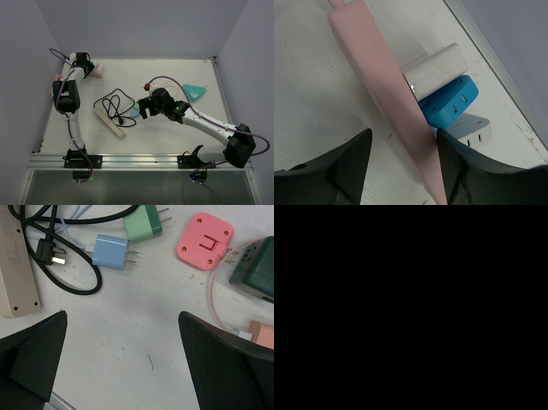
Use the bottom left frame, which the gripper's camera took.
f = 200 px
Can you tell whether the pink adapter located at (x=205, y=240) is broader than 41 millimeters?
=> yes
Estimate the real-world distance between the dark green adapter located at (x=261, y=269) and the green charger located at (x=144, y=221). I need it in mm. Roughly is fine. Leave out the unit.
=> 142
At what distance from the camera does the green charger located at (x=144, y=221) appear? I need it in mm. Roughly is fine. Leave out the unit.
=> 249
